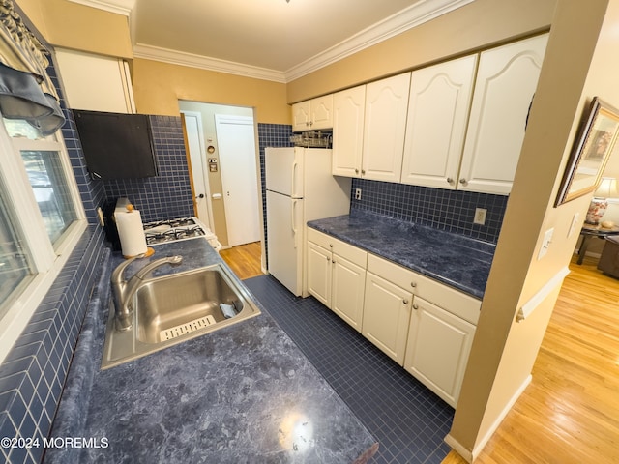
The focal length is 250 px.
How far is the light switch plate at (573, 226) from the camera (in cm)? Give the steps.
Edge pixels: (578, 212), (568, 237)
Physical span ≈ 13.9 cm
Span in the image = sqrt((578 - 568)^2 + (237 - 212)^2) = 27 px
Distance from the camera = focal length * physical span / span in the image = 250 * 13.9 / 27 = 128.7 cm
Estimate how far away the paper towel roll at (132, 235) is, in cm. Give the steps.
Edge pixels: (124, 207), (135, 257)
Physical span ≈ 32.3 cm
Span in the image = sqrt((135 - 124)^2 + (257 - 207)^2) = 51 px
Distance from the camera = focal length * physical span / span in the image = 250 * 32.3 / 51 = 158.3 cm
